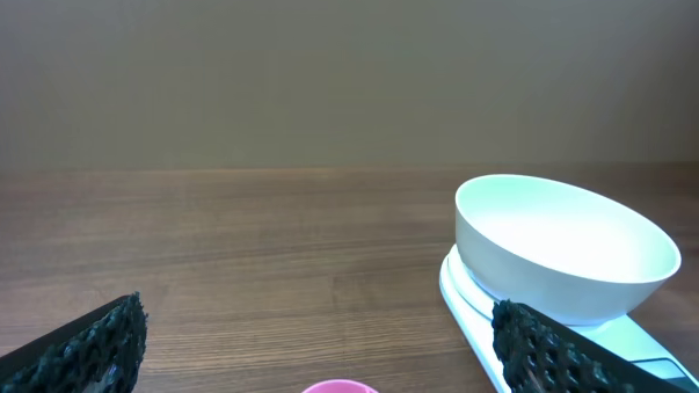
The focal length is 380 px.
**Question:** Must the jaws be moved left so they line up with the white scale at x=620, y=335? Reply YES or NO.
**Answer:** NO

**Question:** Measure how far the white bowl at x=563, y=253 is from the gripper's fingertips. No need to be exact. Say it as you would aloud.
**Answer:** fourteen inches

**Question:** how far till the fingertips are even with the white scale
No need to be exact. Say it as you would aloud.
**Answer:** six inches

